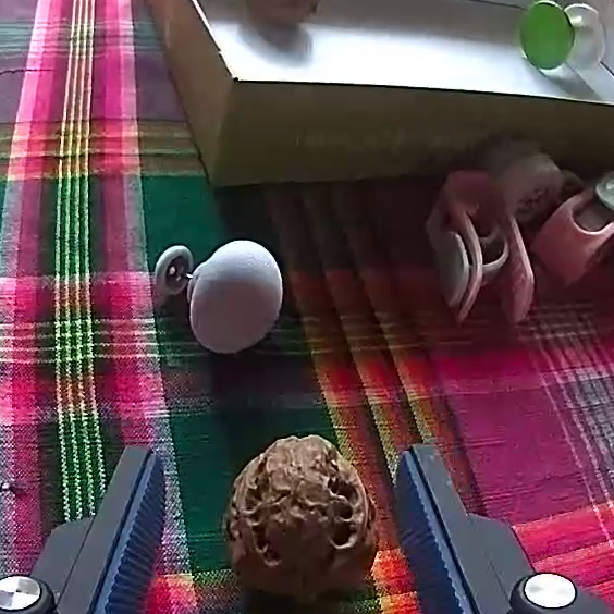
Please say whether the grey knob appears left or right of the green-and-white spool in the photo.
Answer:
left
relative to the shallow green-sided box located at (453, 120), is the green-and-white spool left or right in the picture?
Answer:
right
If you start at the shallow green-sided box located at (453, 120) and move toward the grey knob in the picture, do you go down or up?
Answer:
down
